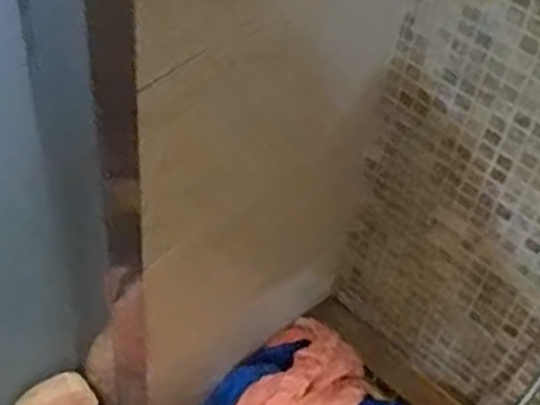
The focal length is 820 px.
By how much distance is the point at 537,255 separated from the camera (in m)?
1.19

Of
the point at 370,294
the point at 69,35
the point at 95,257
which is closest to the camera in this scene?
the point at 69,35

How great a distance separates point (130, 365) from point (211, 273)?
17.1cm

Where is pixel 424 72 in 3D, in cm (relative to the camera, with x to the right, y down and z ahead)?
(21.0, -18.0, 114.0)

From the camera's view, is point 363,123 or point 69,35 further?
point 363,123

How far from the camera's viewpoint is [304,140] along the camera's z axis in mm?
1186

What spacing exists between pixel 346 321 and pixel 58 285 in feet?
2.38

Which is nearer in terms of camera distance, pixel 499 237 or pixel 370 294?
pixel 499 237

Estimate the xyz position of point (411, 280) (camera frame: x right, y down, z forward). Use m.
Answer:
(0.238, 0.130, 1.458)

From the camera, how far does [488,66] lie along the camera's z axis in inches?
42.03

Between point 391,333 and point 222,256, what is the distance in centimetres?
47.2

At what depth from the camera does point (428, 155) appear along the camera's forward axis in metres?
1.23

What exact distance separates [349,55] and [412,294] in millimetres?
520

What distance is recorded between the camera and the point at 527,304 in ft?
4.14

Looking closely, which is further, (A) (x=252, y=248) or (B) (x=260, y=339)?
(B) (x=260, y=339)

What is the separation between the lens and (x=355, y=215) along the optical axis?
4.428ft

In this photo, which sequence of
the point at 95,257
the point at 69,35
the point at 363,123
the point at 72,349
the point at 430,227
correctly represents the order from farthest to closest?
the point at 430,227
the point at 363,123
the point at 72,349
the point at 95,257
the point at 69,35

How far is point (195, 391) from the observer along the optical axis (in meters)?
1.39

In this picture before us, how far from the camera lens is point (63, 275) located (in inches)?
38.24

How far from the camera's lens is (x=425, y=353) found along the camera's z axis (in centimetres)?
151.2

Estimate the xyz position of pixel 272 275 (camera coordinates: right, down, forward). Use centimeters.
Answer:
(0.1, 11.2, 131.9)

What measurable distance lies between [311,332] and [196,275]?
0.33 metres

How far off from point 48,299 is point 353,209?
540 mm
